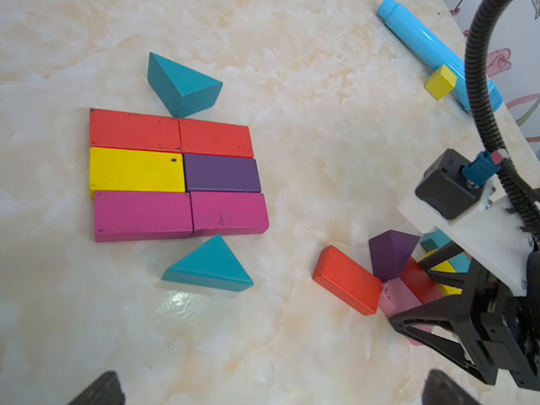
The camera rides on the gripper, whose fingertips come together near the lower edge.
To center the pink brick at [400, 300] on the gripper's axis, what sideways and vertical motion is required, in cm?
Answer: Right: 11.0 centimeters, down: 9.8 centimeters.
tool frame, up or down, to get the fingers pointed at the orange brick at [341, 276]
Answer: Down.
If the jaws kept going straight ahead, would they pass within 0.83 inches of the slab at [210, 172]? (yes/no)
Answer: No.
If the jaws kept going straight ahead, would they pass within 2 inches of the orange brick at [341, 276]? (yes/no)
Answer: No.
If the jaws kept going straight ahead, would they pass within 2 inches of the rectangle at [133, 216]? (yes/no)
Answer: No.
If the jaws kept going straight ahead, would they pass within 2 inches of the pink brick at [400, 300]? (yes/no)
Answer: No.
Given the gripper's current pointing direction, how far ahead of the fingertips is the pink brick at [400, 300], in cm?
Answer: 14.8 centimeters.
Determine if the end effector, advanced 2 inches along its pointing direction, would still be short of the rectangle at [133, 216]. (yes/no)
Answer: Yes.
